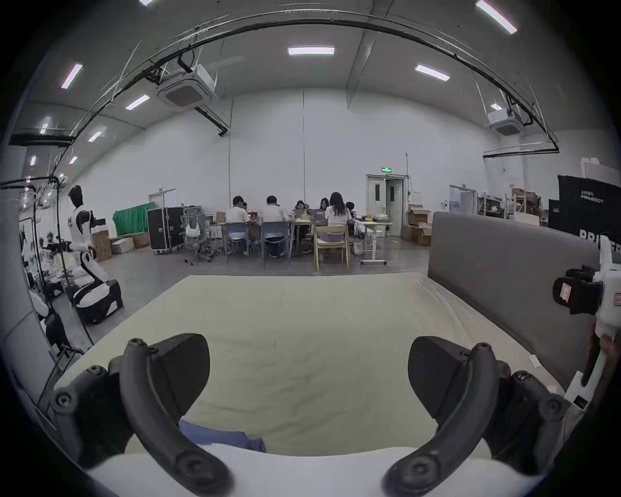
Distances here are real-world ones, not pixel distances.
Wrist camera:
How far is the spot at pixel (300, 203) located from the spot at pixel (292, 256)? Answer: Around 170 centimeters.
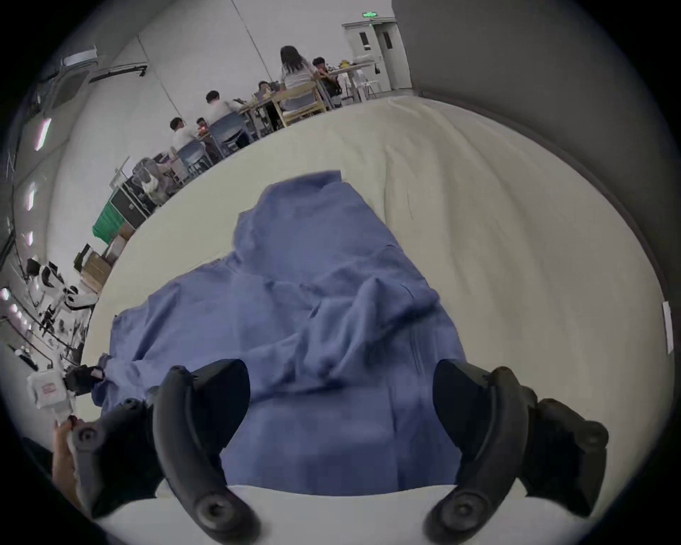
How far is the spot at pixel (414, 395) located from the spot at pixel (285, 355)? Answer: Around 9 centimeters.
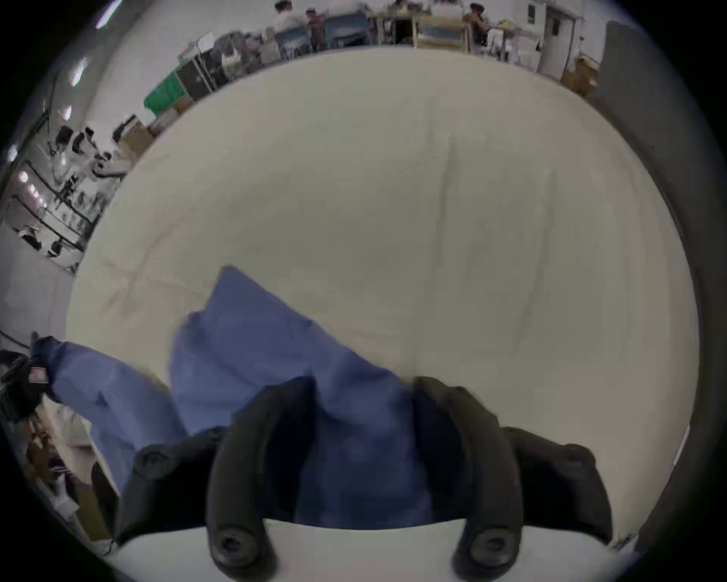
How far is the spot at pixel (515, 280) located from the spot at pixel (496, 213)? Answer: Around 5 centimeters.
